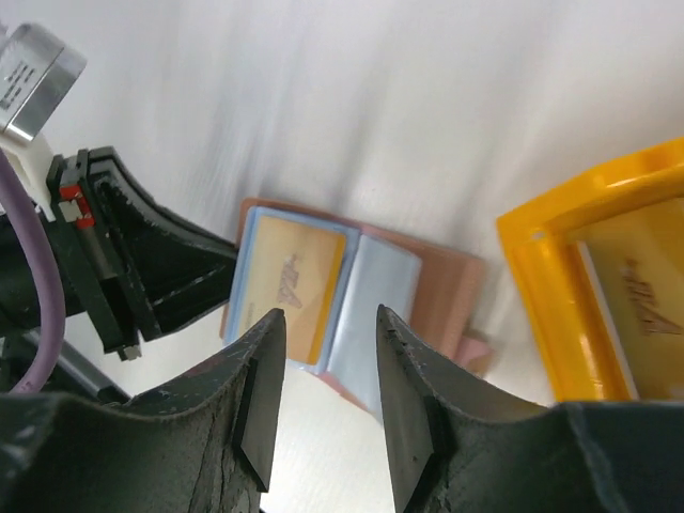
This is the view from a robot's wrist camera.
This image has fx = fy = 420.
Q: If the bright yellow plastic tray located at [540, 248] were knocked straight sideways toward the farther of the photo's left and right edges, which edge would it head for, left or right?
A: left
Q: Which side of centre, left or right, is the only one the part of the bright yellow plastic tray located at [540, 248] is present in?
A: right
